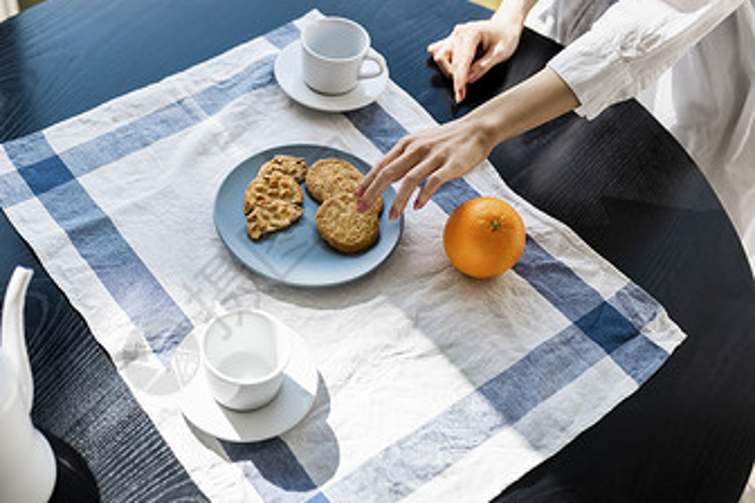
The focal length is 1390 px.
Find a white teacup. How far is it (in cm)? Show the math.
Pixel: (243, 358)
Edges: (243, 409), (246, 311)
Apparent size = √((246 - 243)² + (409 - 311)²) = 98 px
Actual size ≈ 9.1 cm
Distance = focal length · actual size / apparent size = 1390 · 9.1 / 98 = 129.1 cm
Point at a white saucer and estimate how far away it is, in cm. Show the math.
Pixel: (246, 421)
Edges: (180, 396), (315, 396)
Apparent size = 315 - 180 = 135 px
Actual size ≈ 12.3 cm
Distance = focal length · actual size / apparent size = 1390 · 12.3 / 135 = 126.6 cm
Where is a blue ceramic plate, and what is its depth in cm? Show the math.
Pixel: (302, 236)
Edges: (216, 200), (385, 259)
Apparent size = √((385 - 216)² + (259 - 200)²) = 179 px
Actual size ≈ 17.9 cm
Distance = focal length · actual size / apparent size = 1390 · 17.9 / 179 = 139.0 cm
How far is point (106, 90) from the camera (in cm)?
157.2
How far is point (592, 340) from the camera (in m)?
1.337
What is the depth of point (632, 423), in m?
1.278
